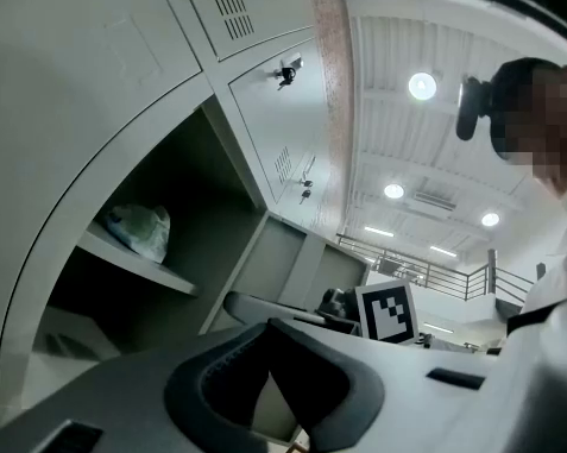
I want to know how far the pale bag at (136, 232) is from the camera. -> Roughly 0.9 ft.
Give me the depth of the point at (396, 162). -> Roughly 13.1 ft.
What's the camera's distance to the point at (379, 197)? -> Roughly 16.7 ft.
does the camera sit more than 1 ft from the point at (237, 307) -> No.
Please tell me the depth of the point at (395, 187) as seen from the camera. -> Roughly 13.9 ft.
